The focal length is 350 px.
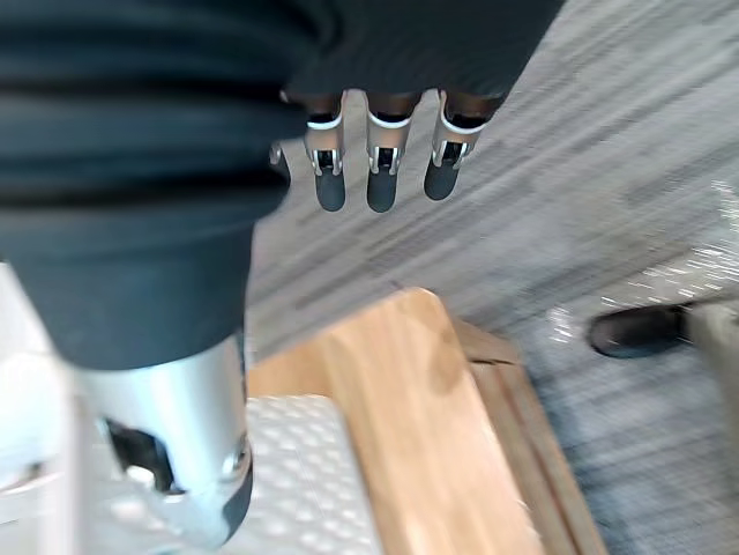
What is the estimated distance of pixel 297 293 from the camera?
0.912 meters

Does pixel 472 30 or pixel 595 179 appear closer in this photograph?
pixel 472 30

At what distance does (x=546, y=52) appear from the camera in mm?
706

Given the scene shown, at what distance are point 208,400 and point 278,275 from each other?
903 millimetres

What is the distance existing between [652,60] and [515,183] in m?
0.306

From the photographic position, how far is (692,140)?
1.866 feet

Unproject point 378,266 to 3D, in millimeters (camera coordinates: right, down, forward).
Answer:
(42, -57, 810)

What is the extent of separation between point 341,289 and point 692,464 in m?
0.693

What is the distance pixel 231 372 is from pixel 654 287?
702mm

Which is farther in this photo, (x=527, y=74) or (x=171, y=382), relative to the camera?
(x=527, y=74)

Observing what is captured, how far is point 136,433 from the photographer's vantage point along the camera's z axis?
0.066m

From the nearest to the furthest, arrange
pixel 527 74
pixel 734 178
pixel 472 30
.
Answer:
pixel 472 30
pixel 734 178
pixel 527 74

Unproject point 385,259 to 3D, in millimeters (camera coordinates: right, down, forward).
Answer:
(57, -73, 804)

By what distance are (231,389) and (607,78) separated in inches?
33.92

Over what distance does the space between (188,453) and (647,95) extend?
856 millimetres

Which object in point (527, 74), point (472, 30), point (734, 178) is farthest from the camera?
point (527, 74)

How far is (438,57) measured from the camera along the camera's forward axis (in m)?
0.063

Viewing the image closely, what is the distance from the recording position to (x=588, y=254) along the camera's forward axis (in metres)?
0.613

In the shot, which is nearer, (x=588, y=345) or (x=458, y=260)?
(x=588, y=345)

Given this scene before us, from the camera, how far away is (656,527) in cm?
52.4

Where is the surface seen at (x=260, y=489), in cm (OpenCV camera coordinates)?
(-5.9, 11.8, 20.8)

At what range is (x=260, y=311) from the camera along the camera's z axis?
96.3cm

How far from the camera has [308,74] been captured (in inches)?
2.40
